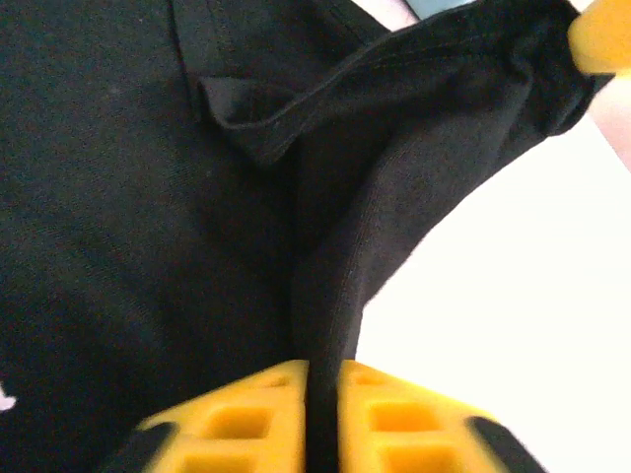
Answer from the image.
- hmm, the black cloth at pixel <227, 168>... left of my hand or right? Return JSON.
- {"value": "left"}
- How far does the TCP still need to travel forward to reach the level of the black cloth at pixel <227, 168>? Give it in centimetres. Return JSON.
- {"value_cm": 5.6}
